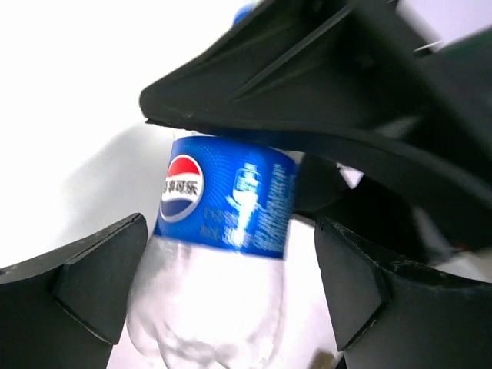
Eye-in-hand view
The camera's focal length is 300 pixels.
Which way, and how far, should the hand shift sideways to be centered on the bottle @ (205, 301) (centimeters)? Digits only. Positive means left.
0.6
In this picture, how far from the camera is the bottle @ (205, 301) (centimeters)? Digits only.
10.1
How far apart are the fingertips and the blue label (centimeters)? Digits only.
4.7
